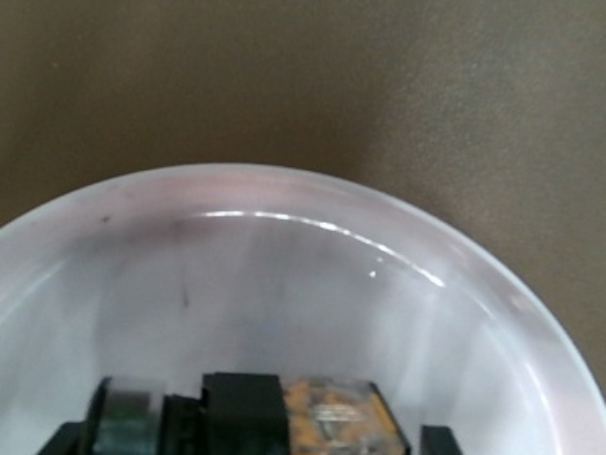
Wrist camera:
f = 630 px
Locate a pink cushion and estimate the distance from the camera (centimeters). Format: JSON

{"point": null, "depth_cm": null}

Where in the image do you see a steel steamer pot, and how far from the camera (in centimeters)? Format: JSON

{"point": null, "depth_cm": null}

Give a pixel on a pale pink plate, and its distance along the optical axis in centimeters. Format: JSON

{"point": [268, 255], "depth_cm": 16}

Distance of the spot at pixel (525, 246) from the lens (centimeters)? No need to be exact. Format: JSON

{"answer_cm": 16}

